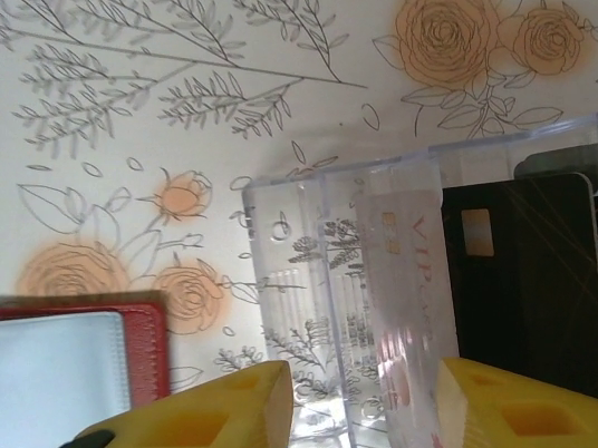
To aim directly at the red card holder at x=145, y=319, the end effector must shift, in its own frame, down.
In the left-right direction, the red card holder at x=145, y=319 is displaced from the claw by 3.2 inches to the left.
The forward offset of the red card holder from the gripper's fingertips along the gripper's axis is 2.4 inches.
